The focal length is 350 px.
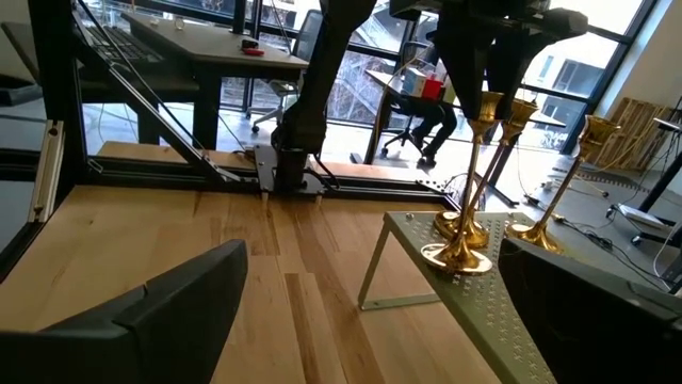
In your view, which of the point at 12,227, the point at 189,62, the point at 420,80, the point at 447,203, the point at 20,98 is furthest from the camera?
the point at 20,98

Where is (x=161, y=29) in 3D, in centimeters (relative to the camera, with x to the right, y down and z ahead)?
(-64.9, -56.4, 118.7)

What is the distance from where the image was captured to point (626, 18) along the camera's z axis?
4238 millimetres

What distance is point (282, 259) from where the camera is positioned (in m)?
0.528

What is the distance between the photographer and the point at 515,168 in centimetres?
397.0

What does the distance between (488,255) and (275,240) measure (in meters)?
0.331

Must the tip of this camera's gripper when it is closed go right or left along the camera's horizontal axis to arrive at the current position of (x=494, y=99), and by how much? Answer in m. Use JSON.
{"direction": "right", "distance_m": 0.119}

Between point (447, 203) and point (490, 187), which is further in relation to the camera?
point (490, 187)

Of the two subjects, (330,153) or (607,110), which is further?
(607,110)

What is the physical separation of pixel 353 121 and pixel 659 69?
4.148 meters

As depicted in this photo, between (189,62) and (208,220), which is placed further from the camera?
(189,62)

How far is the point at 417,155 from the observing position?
3.636 m

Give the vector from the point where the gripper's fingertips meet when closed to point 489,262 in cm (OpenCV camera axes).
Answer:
(13.4, 5.4, 24.1)

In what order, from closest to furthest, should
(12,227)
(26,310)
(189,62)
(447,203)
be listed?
(26,310), (12,227), (447,203), (189,62)

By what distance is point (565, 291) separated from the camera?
3.13 inches

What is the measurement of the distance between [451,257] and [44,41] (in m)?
0.595

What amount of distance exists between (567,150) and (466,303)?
18.536 ft

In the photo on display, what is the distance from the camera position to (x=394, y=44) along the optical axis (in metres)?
3.425

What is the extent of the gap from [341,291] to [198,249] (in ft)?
0.716

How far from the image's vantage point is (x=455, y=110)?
9.637 ft

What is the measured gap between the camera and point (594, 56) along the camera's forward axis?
4.449m

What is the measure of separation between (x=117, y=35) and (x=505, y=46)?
51.81 inches

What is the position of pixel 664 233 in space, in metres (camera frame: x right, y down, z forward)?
(2.839, 0.373, 3.061)

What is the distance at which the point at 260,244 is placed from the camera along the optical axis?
1.791 feet

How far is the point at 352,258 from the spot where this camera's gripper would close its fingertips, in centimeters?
47.0

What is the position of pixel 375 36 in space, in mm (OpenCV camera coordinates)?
(273, -1517, 3371)

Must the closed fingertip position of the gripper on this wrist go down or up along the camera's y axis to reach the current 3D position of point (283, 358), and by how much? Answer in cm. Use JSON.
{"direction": "down", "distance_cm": 16.8}
